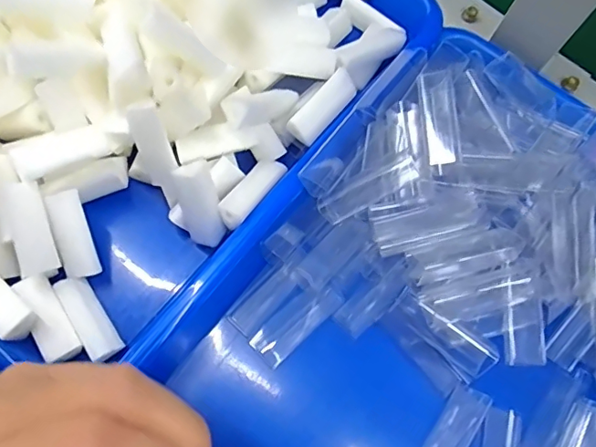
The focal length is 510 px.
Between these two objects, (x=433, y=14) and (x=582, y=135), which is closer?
(x=582, y=135)

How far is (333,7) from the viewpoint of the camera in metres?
0.350

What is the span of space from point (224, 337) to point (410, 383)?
0.103m

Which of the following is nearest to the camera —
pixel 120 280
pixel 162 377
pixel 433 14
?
pixel 162 377

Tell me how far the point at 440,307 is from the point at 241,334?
0.109 meters

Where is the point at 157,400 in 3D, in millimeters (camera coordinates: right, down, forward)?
(-44, 55, 158)

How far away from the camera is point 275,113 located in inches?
11.57

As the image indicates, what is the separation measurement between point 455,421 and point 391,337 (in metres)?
0.053

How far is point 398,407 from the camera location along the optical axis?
0.270 metres

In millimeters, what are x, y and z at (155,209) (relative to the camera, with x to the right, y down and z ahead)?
(-84, -8, 296)

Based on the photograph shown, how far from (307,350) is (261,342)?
25 millimetres

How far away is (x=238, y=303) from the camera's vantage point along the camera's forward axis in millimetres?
281

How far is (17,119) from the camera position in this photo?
26.4cm

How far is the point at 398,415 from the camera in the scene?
26.9 cm

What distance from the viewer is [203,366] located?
0.269m

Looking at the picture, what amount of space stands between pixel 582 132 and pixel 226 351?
234 millimetres

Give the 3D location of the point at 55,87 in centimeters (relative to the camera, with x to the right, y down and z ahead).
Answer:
(-13.0, -7.3, 26.6)

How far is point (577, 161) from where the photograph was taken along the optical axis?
28.5 cm

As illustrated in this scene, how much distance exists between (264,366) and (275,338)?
0.051ft

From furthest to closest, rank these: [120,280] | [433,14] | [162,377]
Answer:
[433,14], [120,280], [162,377]

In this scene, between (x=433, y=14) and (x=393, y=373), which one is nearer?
(x=393, y=373)

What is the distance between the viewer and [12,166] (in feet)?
0.821
